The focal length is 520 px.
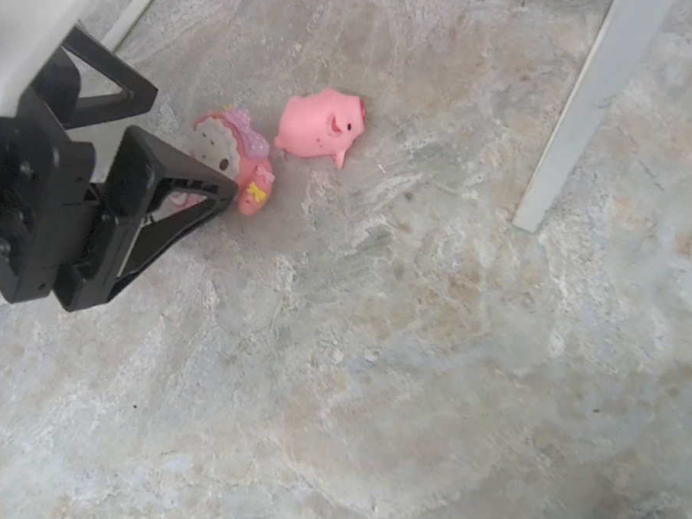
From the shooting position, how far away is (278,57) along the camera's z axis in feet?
1.069

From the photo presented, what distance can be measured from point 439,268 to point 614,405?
0.316ft

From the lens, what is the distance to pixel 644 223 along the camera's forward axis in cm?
26.8

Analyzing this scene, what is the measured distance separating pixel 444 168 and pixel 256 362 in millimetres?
139

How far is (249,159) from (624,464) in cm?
21.4

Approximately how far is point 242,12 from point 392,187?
15.7 centimetres

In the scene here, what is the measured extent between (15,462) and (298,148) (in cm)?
21.0

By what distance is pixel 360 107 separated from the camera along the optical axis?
0.278 metres

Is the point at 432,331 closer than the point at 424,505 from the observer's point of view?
No

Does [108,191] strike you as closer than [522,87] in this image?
Yes

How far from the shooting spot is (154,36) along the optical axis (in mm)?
342

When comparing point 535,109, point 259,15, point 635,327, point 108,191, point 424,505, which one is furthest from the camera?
point 259,15

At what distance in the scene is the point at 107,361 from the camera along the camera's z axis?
0.264 m

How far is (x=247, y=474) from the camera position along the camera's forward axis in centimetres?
23.9

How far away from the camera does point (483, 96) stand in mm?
302

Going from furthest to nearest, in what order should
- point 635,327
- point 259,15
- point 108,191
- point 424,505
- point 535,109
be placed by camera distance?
point 259,15 → point 535,109 → point 635,327 → point 424,505 → point 108,191

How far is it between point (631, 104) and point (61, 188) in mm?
281

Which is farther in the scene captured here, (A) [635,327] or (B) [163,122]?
(B) [163,122]

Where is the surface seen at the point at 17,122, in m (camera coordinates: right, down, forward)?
(-0.105, -0.040, 0.159)

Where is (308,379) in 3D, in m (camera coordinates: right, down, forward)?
(-0.020, 0.055, 0.253)

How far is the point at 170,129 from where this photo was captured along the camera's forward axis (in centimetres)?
31.4

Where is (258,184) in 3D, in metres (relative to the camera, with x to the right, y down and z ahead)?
(-0.046, -0.035, 0.265)

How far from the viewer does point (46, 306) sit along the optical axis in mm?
278
